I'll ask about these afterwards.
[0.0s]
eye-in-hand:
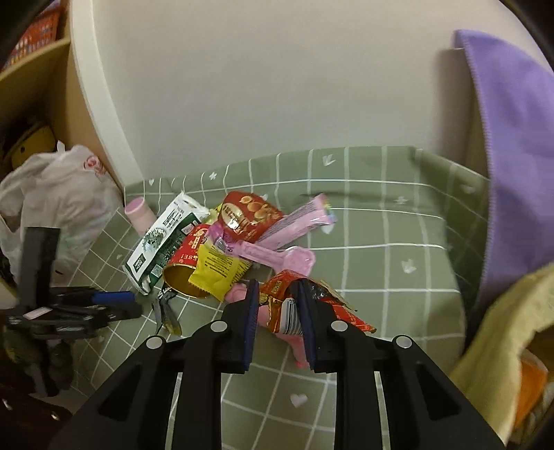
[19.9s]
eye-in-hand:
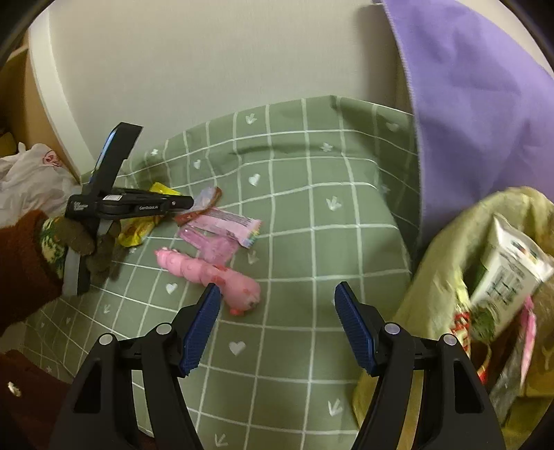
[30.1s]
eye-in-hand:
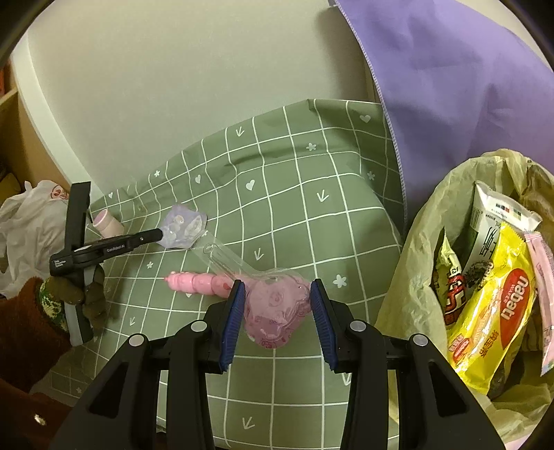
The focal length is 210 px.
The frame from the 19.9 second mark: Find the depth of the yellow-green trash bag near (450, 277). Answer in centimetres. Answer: 8.5
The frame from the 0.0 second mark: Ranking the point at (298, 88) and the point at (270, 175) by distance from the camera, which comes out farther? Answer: point at (270, 175)
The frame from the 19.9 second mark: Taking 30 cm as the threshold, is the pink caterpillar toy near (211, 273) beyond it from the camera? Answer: no
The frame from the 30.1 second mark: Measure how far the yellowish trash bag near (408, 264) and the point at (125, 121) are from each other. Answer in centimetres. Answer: 45.7
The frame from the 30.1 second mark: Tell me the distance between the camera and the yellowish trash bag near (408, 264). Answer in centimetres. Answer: 10.9
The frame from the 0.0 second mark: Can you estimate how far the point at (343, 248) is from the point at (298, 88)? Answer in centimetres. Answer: 20.2
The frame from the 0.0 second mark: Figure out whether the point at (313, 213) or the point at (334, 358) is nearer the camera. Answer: point at (334, 358)
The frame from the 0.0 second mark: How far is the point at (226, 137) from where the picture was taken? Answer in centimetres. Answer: 30.1
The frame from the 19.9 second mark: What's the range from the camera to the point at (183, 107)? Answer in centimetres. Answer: 26.9
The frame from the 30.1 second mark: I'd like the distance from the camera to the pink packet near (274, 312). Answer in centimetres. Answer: 12.9
